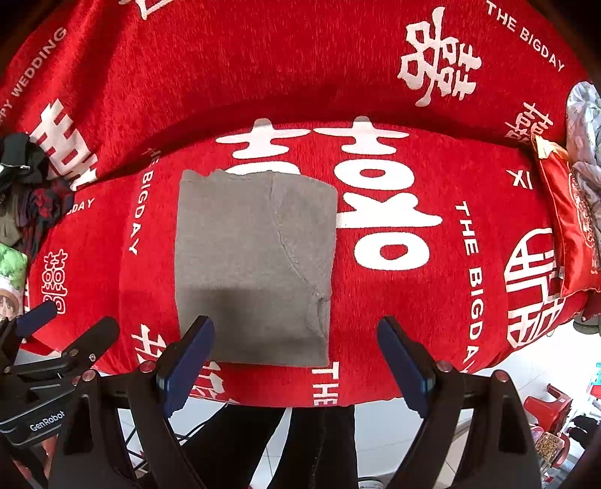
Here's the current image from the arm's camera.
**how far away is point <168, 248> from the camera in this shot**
~14.3in.

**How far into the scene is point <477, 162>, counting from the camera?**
~14.7in.

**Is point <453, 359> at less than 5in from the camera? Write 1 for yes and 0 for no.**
0

